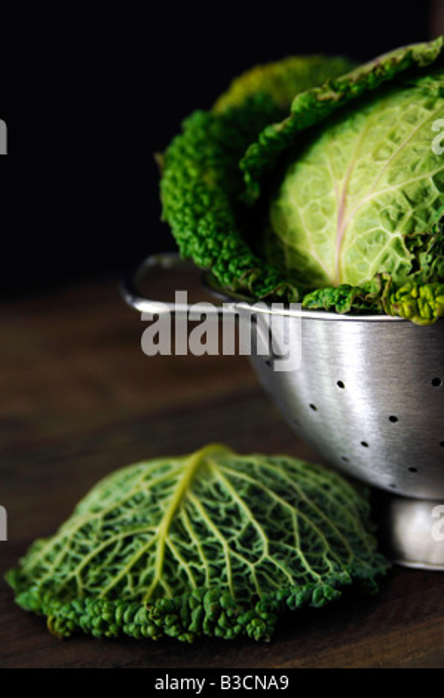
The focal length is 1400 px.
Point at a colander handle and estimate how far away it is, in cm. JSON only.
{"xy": [152, 303], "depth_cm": 69.1}
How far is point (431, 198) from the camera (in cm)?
64.6
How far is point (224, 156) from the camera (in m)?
0.742
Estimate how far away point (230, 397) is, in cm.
94.3
